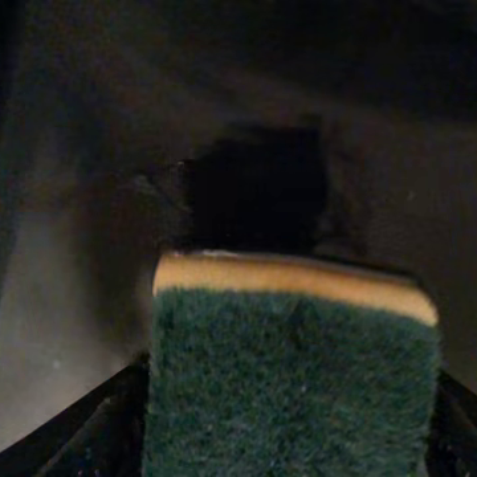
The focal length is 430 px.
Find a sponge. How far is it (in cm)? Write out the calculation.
Position in the image: (296, 350)
Opposite edges: (151, 362), (434, 380)
Size in pixels = √((434 - 151)² + (380 - 362)²) = 284 px
Actual size ≈ 5.4 cm
Distance from the camera = focal length · actual size / size in pixels = 430 · 5.4 / 284 = 8.2 cm
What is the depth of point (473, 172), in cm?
9.9
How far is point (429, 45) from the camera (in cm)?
9.5
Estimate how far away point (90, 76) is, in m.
0.092
